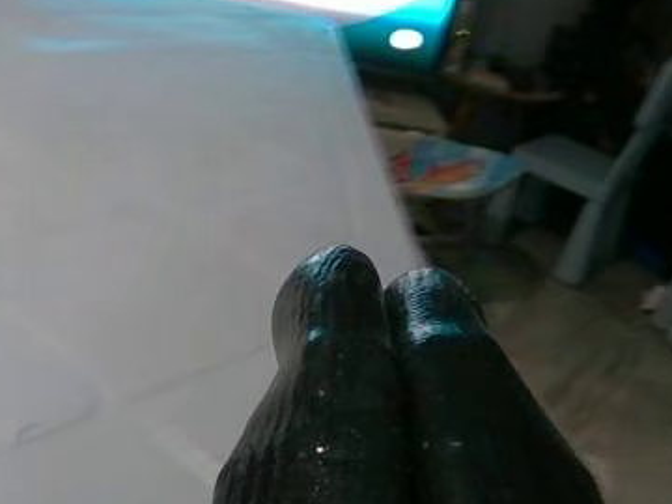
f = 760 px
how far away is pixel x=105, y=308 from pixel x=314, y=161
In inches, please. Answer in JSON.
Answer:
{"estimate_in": 9.0}
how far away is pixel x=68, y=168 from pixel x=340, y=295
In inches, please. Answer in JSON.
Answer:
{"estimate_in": 13.8}
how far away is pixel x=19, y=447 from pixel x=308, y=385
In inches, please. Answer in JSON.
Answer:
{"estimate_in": 7.7}
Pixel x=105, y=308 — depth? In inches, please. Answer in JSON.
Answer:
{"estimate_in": 11.8}
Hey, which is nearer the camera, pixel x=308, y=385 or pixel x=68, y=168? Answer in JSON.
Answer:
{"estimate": "pixel x=308, y=385"}
